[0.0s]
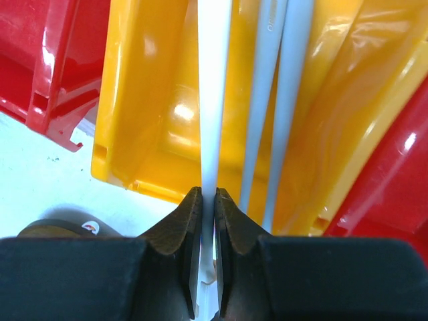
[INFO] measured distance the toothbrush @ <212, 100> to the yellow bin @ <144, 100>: 5 centimetres
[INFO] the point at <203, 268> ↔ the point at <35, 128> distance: 11 centimetres
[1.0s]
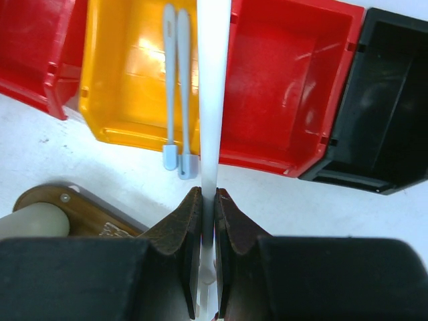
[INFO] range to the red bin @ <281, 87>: 32 centimetres
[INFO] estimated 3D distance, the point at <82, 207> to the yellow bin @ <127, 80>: 17 centimetres
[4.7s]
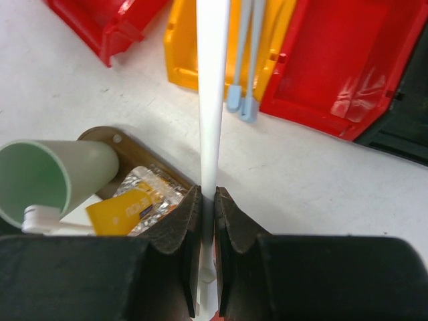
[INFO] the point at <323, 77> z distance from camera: 34 centimetres
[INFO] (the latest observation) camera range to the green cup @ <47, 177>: 31 centimetres
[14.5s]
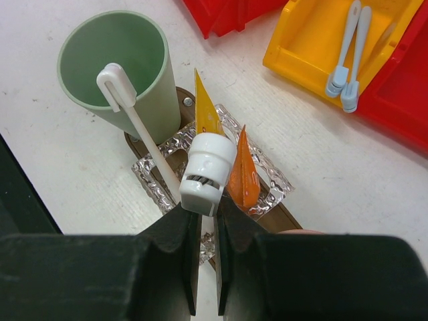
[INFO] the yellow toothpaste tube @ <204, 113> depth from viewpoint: 17 centimetres
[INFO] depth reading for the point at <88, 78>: 23 centimetres
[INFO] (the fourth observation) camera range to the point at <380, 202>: 30 centimetres
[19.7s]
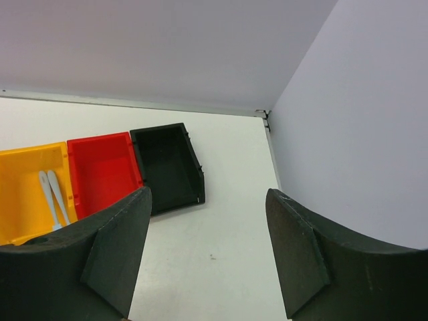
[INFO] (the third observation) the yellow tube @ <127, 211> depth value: 25 centimetres
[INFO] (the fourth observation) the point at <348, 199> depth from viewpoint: 31 centimetres
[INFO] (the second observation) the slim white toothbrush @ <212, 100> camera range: 10 centimetres
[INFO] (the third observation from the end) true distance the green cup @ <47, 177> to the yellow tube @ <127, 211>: 13 centimetres
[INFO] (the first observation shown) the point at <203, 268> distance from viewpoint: 14 centimetres
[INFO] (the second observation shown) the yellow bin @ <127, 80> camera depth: 31 centimetres
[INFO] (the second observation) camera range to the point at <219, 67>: 9 centimetres
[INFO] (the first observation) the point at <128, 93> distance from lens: 12 centimetres
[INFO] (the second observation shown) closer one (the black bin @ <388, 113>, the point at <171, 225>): The point at <171, 225>
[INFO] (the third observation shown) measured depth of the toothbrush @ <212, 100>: 10 centimetres
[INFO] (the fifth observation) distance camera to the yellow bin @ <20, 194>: 51 centimetres
